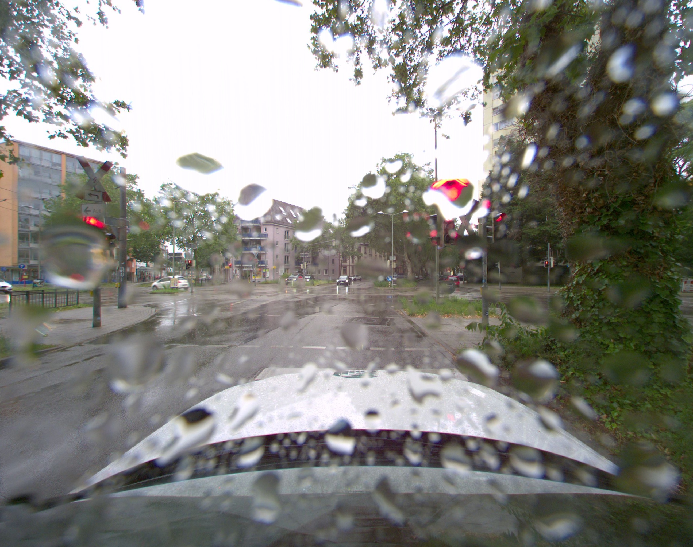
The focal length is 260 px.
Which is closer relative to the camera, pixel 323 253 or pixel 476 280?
pixel 476 280

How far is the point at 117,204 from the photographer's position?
314 inches

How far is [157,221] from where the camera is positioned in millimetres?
30952

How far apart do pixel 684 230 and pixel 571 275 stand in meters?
19.0

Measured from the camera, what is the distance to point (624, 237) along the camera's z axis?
2391cm

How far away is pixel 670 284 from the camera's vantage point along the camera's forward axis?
21.3 meters

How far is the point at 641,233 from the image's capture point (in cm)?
2267

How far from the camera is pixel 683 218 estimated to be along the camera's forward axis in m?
21.9

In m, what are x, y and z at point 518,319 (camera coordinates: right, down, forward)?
(2.78, 0.78, 4.32)

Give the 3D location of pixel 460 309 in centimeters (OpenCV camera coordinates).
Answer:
(404, 136, 957)

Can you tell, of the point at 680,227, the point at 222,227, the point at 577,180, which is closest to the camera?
the point at 577,180

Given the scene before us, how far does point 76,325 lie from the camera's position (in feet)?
26.4

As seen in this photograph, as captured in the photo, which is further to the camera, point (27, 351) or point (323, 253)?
point (323, 253)

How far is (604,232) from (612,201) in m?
4.93

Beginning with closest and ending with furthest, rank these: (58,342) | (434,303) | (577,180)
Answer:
(577,180), (58,342), (434,303)

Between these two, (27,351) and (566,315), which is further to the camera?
(27,351)

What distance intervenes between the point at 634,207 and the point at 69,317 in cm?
3845

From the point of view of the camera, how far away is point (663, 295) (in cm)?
1986

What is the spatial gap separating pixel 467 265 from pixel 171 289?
38850 mm

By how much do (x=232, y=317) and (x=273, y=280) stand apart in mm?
37912

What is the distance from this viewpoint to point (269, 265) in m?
53.5

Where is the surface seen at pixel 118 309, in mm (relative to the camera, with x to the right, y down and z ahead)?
(-10642, 1719, 11851)

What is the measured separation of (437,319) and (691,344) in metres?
5.48
